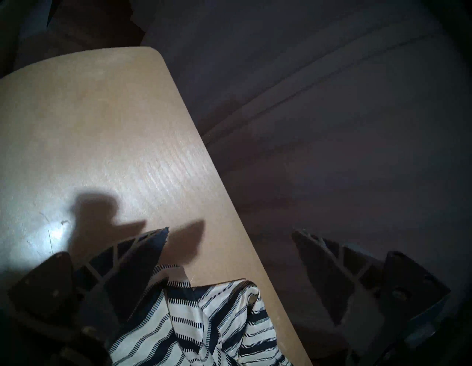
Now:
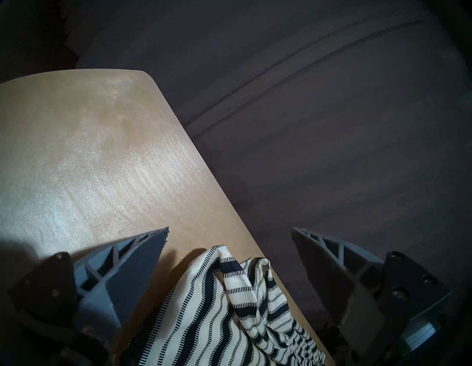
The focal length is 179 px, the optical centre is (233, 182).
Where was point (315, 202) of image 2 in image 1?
[371, 221]
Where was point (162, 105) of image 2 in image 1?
[166, 86]
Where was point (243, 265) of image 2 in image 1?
[221, 287]
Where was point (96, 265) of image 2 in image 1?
on the gripper
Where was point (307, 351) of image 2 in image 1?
out of view
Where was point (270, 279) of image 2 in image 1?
[256, 312]
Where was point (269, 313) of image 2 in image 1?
[242, 347]
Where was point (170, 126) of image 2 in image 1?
[170, 110]
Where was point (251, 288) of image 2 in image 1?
[199, 325]
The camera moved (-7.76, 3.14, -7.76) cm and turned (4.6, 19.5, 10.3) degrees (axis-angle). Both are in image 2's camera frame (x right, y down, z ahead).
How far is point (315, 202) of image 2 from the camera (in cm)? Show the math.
Match in image 1: (371, 221)
Lens distortion: too large to triangulate
Depth ≈ 84.0 cm
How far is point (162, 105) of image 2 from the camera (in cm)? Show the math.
Match in image 1: (166, 86)
Lens distortion: too large to triangulate
Depth ≈ 27.8 cm
